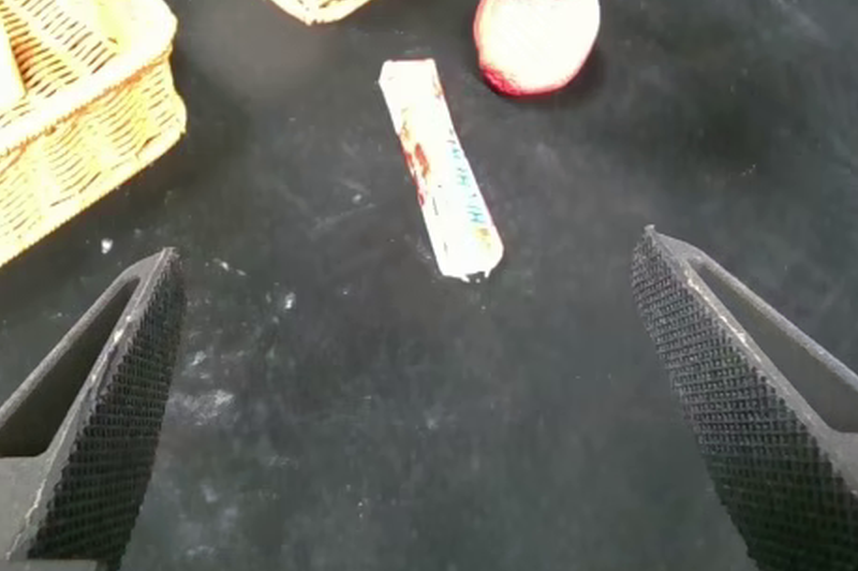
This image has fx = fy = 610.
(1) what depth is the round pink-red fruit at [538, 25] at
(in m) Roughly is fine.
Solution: 0.32 m.
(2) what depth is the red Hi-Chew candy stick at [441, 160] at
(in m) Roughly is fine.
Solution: 0.31 m.
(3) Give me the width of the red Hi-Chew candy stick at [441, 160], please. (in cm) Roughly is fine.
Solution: 3 cm.
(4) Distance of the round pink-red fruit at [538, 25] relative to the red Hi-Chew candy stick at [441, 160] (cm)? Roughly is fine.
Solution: 9 cm.
